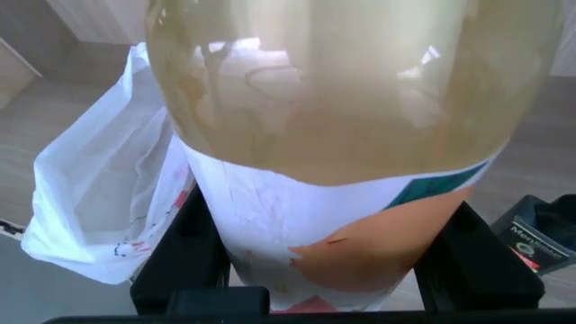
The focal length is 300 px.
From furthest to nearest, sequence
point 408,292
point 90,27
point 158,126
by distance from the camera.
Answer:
point 90,27
point 158,126
point 408,292

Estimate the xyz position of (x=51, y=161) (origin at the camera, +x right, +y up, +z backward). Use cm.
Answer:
(-28.6, 0.0, -35.6)

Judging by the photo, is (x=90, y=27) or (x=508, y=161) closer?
(x=508, y=161)

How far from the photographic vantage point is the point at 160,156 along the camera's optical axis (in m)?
0.473

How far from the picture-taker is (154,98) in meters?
0.495

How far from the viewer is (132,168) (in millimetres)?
449

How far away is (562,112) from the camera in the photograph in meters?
0.436

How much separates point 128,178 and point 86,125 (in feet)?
0.299

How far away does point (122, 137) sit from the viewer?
452 mm

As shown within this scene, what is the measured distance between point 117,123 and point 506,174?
21.93 inches

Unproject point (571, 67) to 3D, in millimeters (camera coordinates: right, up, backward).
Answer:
(446, 147, -454)

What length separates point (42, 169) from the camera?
0.348 metres

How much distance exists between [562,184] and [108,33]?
3.128ft

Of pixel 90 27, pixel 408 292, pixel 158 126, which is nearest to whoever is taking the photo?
pixel 408 292

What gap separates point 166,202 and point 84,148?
0.151 meters

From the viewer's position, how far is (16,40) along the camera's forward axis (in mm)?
657

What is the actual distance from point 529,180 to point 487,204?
2.83 inches

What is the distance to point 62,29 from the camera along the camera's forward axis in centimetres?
71.6

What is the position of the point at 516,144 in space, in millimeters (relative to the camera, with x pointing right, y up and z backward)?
(327, 24, -413)

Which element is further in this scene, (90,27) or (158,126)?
(90,27)

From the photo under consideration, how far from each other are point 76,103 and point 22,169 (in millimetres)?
175

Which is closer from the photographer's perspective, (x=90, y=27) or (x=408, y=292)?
(x=408, y=292)

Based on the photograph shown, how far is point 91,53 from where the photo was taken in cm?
74.9
